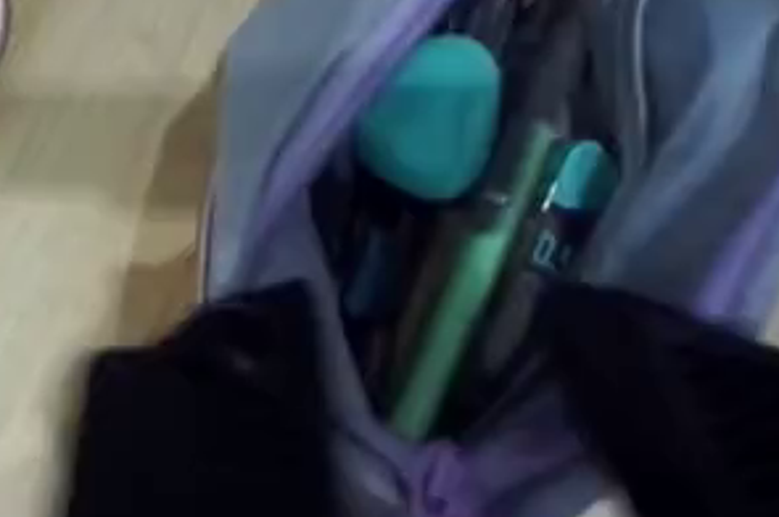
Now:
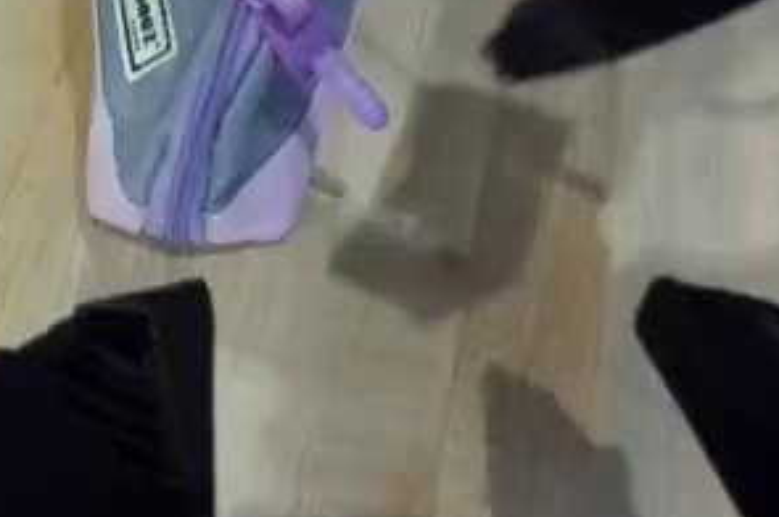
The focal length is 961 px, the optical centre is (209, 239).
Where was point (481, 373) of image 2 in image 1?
out of view
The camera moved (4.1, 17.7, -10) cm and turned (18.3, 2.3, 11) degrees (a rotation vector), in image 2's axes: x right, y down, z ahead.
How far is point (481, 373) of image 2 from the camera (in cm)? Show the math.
Match in image 1: out of view, so can't triangulate
Depth: about 31.0 cm
